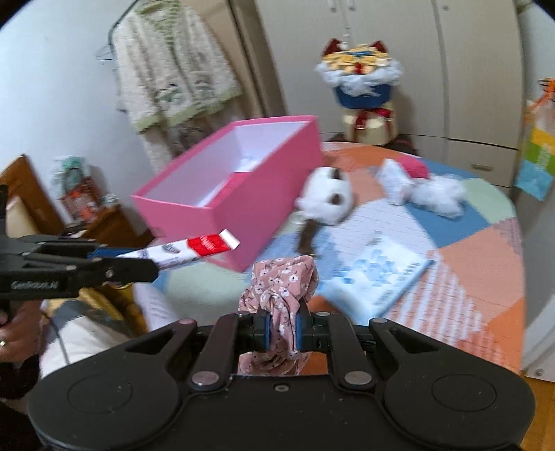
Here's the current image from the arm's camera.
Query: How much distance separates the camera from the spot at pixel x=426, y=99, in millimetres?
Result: 764
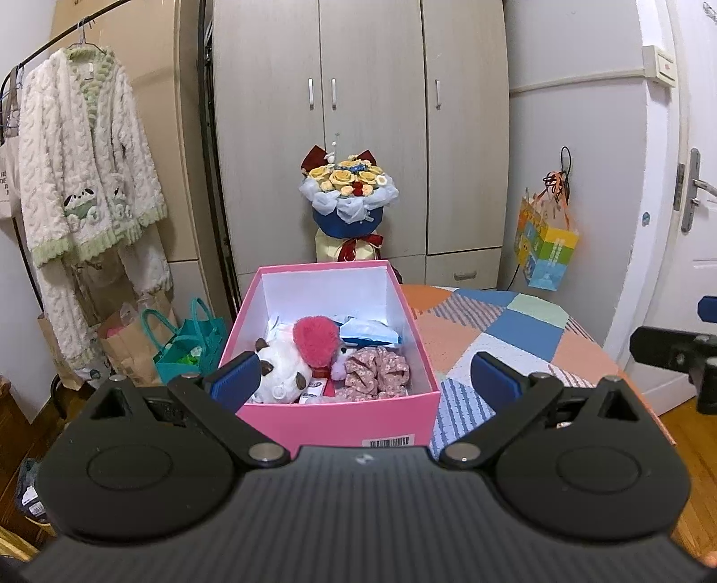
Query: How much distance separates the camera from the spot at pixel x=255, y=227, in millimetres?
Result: 1095
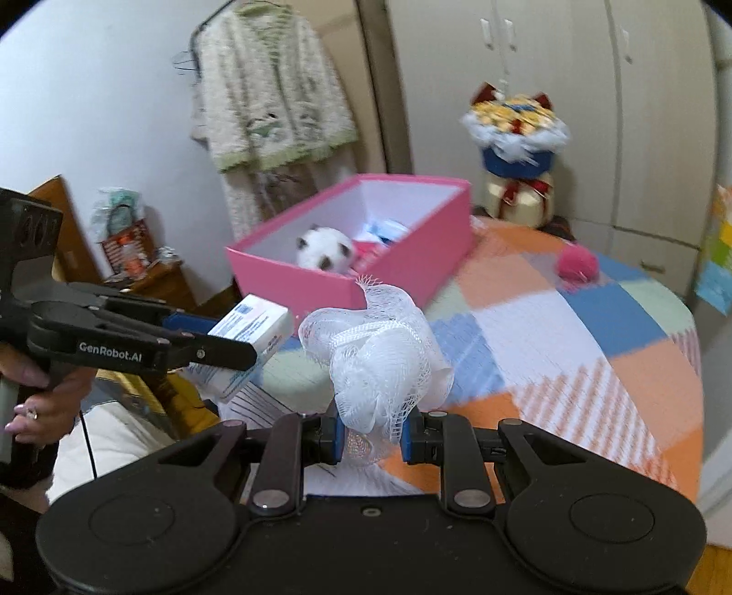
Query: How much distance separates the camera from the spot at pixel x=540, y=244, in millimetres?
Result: 518
